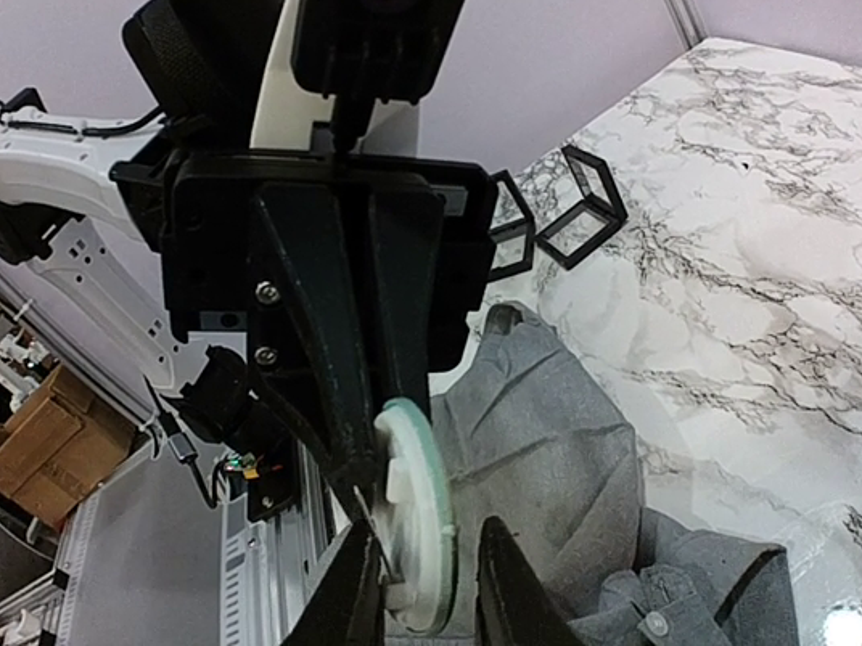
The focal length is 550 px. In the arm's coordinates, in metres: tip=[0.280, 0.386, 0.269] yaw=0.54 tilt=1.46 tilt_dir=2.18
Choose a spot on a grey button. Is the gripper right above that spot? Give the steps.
Grey button: pixel (655, 621)
Going straight down, the gripper lands at: (427, 541)
Gap right in the image ≈ 0.011 m
Gap up in the image ≈ 0.017 m (as if seen from straight overhead; perspective puts the point's pixel below the landing spot)
Image right, in the arm's axes = (cos(yaw), sin(yaw)) = (cos(0.54), sin(0.54)) = (0.858, 0.514)
Image up, in the arm's axes = (-sin(yaw), cos(yaw)) = (-0.514, 0.858)
Move = gap right × image right + gap up × image up = 0.011 × (0.858, 0.514) + 0.017 × (-0.514, 0.858) = (0.001, 0.020) m
New position = tip + move = (0.280, 0.386) + (0.001, 0.020) = (0.281, 0.406) m
Length of the move = √(0.001² + 0.020²) = 0.02002 m
Lined up (within 0.02 m)? 0.02002 ≥ 0.02, so no
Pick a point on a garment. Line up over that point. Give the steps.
Garment: pixel (537, 445)
Going straight down, the gripper lands at: (427, 541)
Gap right in the image ≈ -0.034 m (as if seen from straight overhead; perspective puts the point's pixel right of the landing spot)
Gap up in the image ≈ 0.153 m
Image right, in the arm's axes = (cos(yaw), sin(yaw)) = (cos(0.54), sin(0.54)) = (0.858, 0.514)
Image up, in the arm's axes = (-sin(yaw), cos(yaw)) = (-0.514, 0.858)
Move = gap right × image right + gap up × image up = -0.034 × (0.858, 0.514) + 0.153 × (-0.514, 0.858) = (-0.108, 0.114) m
New position = tip + move = (0.280, 0.386) + (-0.108, 0.114) = (0.172, 0.500) m
Length of the move = √((-0.108)² + 0.114²) = 0.157 m
Lined up before moving (within 0.02 m)? 0.157 ≥ 0.02, so no
